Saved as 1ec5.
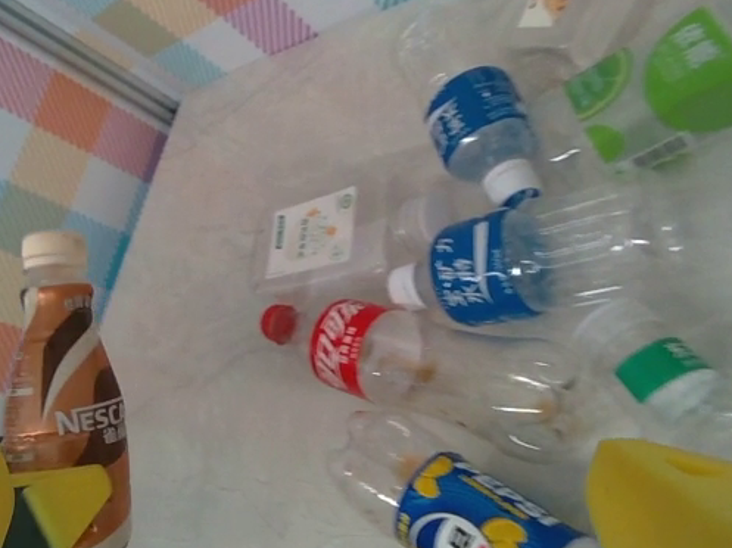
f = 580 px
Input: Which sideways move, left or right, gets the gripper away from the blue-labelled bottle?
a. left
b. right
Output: a
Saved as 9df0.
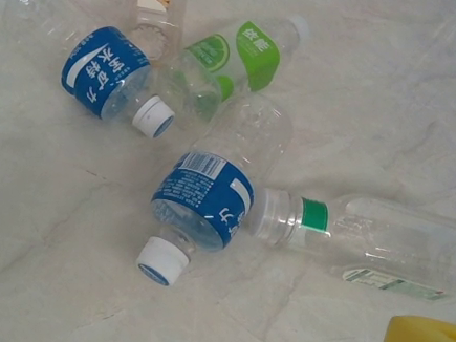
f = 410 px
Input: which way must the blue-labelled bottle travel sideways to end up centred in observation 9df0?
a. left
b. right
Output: b
